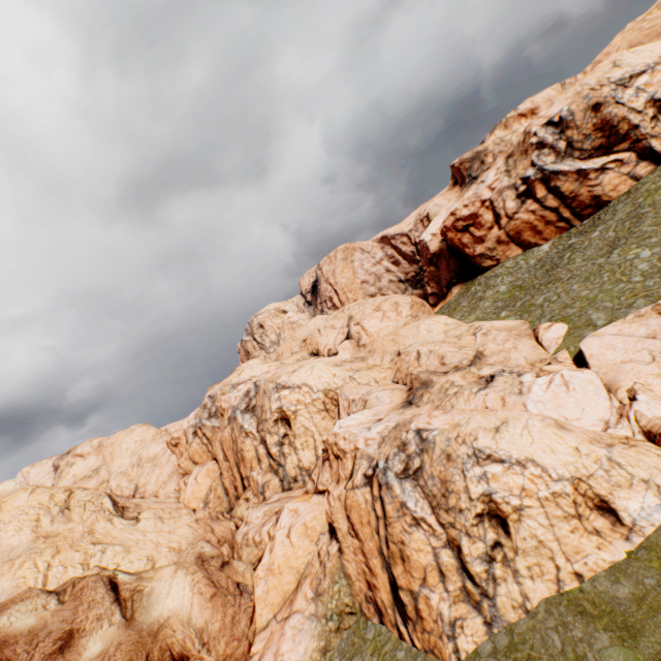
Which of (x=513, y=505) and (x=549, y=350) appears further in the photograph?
(x=549, y=350)

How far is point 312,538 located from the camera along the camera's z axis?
77.7 feet

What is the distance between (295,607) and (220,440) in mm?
28622

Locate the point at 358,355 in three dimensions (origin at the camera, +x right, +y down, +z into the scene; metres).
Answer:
(4.33, 3.86, 50.44)

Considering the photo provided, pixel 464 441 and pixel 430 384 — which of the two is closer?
pixel 464 441

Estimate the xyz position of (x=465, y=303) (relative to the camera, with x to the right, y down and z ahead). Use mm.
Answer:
(20225, -4107, 49594)

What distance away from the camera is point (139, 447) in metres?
63.0

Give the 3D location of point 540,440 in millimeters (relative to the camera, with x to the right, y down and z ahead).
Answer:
(10170, 5322, 15992)

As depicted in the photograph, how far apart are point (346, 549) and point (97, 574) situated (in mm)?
13577

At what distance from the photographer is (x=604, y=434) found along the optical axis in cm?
1728

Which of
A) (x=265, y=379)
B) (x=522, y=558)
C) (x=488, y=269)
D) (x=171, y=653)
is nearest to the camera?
(x=522, y=558)

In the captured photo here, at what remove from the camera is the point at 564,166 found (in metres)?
40.7

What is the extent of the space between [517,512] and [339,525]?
10.7m

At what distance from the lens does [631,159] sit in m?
37.3

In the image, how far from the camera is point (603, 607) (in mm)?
12180

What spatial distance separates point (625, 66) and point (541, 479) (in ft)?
165

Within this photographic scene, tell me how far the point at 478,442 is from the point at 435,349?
17.8 meters

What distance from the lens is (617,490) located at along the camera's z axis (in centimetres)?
1443

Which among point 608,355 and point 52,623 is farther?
point 608,355

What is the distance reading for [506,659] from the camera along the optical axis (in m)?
12.8

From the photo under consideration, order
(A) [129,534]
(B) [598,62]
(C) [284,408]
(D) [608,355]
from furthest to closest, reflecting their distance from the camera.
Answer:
(B) [598,62], (C) [284,408], (A) [129,534], (D) [608,355]

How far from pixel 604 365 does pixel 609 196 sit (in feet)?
99.5

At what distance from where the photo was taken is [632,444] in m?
16.0
